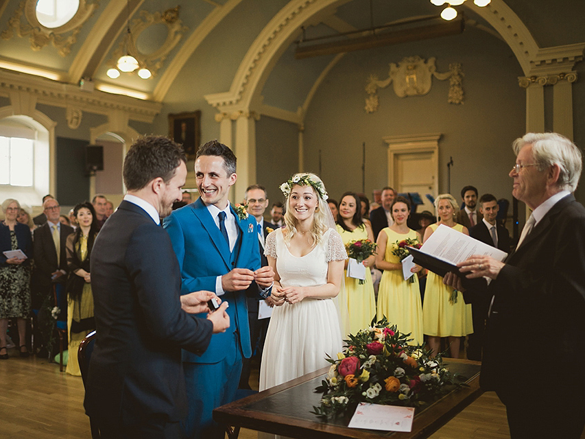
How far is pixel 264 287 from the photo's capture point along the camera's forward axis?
8.64ft

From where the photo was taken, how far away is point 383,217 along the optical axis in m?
8.80

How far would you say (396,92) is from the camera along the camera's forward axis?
14.0m

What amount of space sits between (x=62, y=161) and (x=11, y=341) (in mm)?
5308

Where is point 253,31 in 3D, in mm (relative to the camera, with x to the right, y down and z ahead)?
(-882, -4223, 12337)

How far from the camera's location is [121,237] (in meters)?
1.84

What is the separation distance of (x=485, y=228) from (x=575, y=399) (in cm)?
460

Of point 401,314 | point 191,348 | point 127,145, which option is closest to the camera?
point 191,348

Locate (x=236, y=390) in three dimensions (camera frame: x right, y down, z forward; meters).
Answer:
(-0.27, 0.82, 2.63)

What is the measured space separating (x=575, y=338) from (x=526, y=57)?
8468mm

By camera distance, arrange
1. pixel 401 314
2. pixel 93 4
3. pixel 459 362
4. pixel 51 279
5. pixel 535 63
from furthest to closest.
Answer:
pixel 93 4 → pixel 535 63 → pixel 51 279 → pixel 401 314 → pixel 459 362

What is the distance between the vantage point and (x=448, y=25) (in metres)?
10.6

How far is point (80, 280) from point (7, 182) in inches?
279

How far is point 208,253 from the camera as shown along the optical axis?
8.08 feet

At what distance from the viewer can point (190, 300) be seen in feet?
6.92

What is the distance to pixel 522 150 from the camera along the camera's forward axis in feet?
7.11

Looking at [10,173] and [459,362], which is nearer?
[459,362]

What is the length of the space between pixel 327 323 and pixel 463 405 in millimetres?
1307

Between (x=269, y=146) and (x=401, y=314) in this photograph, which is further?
(x=269, y=146)

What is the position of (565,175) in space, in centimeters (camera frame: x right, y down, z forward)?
(103, -17, 209)

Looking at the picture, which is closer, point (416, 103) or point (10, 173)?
point (10, 173)

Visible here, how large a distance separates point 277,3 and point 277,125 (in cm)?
308

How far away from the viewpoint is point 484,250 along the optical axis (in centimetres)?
225
